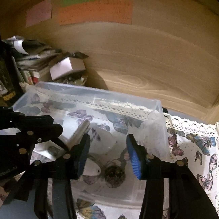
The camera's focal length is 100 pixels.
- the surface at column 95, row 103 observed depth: 24.3 cm
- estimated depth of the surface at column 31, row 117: 10.6 cm
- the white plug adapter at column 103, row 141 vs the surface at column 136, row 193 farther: the white plug adapter at column 103, row 141
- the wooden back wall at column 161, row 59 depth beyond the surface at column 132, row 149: 12.0 cm
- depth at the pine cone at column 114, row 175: 13.0 cm
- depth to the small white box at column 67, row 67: 21.4 cm
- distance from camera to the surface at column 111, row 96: 17.7 cm
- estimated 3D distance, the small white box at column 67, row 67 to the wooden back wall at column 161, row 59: 22.2 cm
